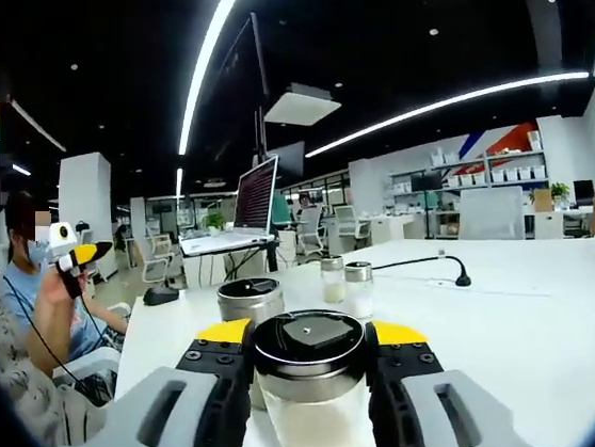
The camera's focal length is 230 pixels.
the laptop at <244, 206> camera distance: 2.8 feet
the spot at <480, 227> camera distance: 3.2 feet
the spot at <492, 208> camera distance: 3.0 feet
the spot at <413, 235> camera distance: 11.9 feet
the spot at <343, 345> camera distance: 0.3 feet
